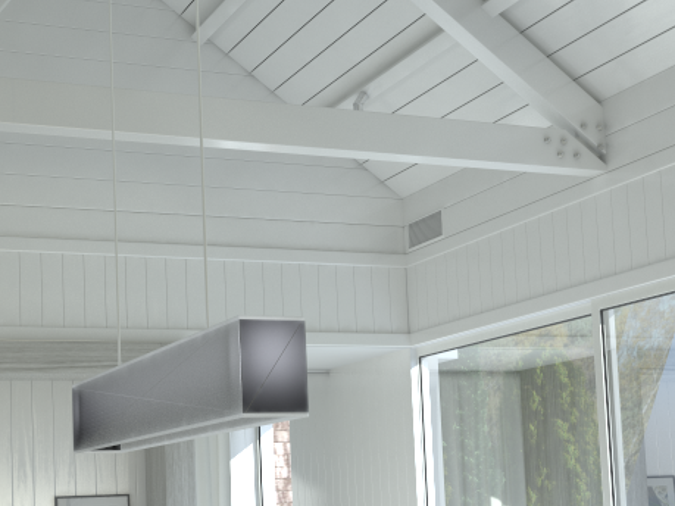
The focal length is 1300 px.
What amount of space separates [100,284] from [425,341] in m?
2.24

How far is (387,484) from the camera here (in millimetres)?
9281

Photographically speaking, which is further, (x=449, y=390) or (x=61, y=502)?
(x=449, y=390)

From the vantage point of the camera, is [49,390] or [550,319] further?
[49,390]

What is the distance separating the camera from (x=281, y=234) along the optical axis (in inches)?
347

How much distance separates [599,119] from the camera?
7211mm

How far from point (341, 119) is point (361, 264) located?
260 centimetres

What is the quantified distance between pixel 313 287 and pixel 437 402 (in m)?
1.15

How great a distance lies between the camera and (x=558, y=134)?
7.07 meters

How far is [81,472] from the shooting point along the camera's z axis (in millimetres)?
8247

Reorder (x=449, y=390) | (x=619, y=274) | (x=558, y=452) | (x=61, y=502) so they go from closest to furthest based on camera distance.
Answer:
(x=619, y=274) → (x=558, y=452) → (x=61, y=502) → (x=449, y=390)

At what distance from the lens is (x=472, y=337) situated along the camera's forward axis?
27.7ft

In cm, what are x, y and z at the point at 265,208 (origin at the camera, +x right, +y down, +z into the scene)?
(-49, -30, 879)

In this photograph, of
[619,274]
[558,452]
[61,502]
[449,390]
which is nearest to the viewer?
[619,274]

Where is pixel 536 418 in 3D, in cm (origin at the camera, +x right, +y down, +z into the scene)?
(119, 99, 777)

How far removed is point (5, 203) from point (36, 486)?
70.6 inches

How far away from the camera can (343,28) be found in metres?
7.95

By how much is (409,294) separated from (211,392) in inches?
214

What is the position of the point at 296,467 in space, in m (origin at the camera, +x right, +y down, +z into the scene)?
(-0.34, 1.79, 10.76)

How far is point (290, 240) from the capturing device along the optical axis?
883cm

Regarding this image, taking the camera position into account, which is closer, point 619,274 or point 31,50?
point 619,274

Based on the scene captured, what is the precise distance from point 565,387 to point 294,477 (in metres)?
3.82

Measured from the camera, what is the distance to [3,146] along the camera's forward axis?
26.6 ft
